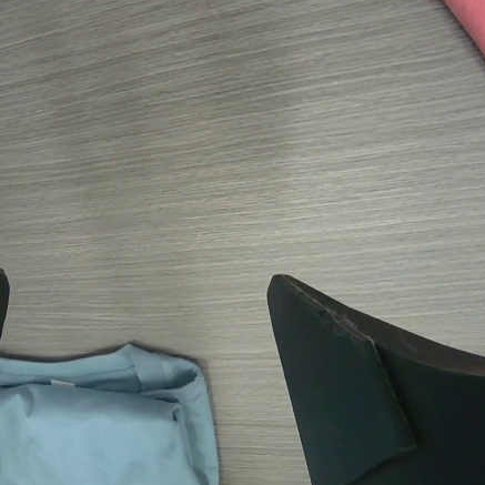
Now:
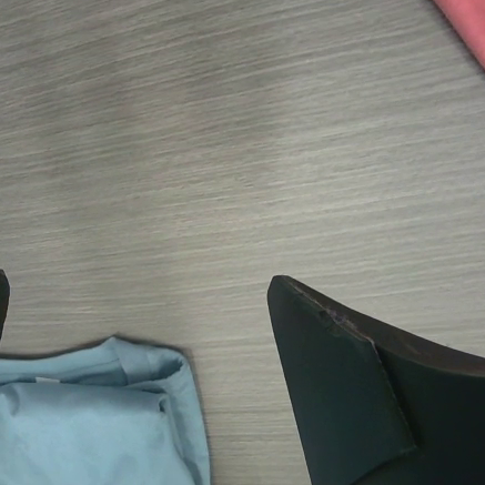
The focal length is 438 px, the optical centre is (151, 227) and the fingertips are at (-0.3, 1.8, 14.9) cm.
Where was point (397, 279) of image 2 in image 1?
[416, 301]
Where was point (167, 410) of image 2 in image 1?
[179, 419]
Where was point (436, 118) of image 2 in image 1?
[463, 143]
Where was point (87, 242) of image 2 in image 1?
[108, 250]
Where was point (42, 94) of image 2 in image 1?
[72, 105]
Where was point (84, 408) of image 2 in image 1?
[98, 413]
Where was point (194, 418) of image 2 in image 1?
[206, 429]
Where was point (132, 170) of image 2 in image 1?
[157, 182]
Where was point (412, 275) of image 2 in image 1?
[431, 298]
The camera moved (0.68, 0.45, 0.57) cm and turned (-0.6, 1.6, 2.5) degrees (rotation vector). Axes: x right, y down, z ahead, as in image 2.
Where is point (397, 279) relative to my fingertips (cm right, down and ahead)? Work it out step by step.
Match in image 1: (416, 301)
Lens distortion: small
Without the rotation = (416, 301) rotated by (0.6, -1.6, -2.5) degrees = (402, 284)
Parallax in x = 402 - 397 = 5 px, too small to triangulate
Depth by eye: about 29.2 cm
Right of the camera: about 16.6 cm
Down from the camera: about 3.5 cm
From the fingertips = (right, down, depth) - fingertips = (16.6, 3.5, 29.2) - (-0.3, 1.8, 14.9) = (16.9, 1.7, 14.3) cm
Between the fingers? no
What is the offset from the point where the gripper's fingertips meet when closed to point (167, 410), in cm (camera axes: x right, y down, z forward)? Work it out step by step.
Match in image 1: (179, 419)
Lens distortion: small
Without the rotation = (179, 419) rotated by (0.6, -1.6, -2.5) degrees = (175, 412)
Parallax in x = 175 - 167 = 8 px, too small to triangulate
Depth by eye: about 34.3 cm
Right of the camera = (x - centre x) * depth / focal length = (167 - 151) * 34.3 / 438 = 1.3 cm
Down from the camera = (y - centre y) * depth / focal length = (410 - 227) * 34.3 / 438 = 14.3 cm
From the fingertips = (right, down, depth) - fingertips = (1.3, 14.3, 34.3) - (-0.3, 1.8, 14.9) = (1.6, 12.5, 19.4) cm
Between the fingers? no
